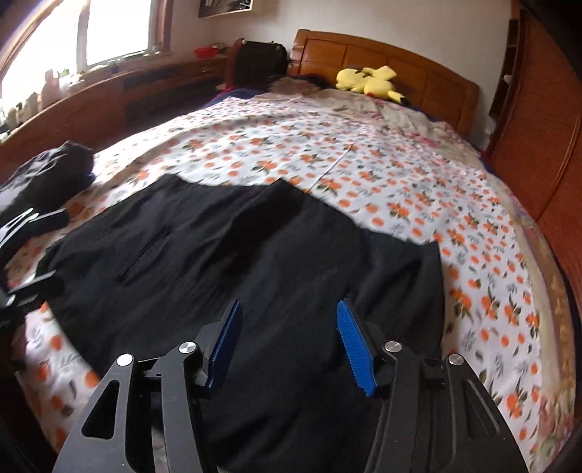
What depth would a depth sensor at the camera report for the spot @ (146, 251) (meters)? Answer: Along the camera's viewing axis, the spot @ (146, 251) is 0.217 metres out.
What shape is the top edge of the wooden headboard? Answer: Gently arched
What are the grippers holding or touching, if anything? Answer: Dark fabric on the bed
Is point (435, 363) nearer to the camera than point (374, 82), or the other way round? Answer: From the camera's viewpoint, the closer of point (374, 82) and point (435, 363) is point (435, 363).
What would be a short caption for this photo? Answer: Robot grippers handling dark fabric on a bed
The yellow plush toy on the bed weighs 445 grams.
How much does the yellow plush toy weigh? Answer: The yellow plush toy weighs 445 grams.
